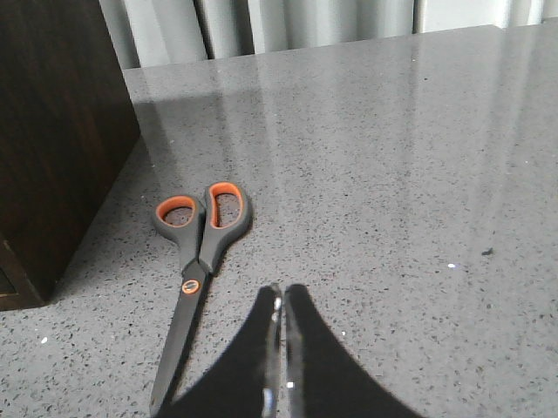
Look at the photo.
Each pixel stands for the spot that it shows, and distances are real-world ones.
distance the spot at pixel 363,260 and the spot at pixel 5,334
It comes to 9.0 in.
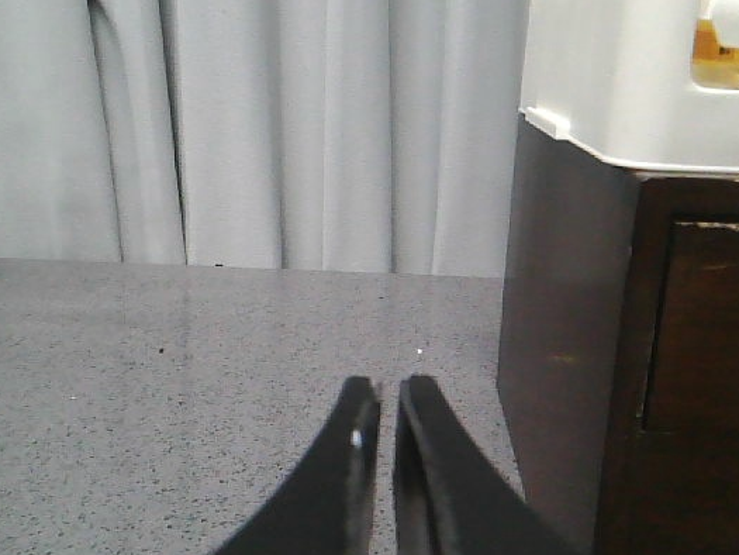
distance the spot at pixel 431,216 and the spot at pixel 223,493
It comes to 17.2 in.
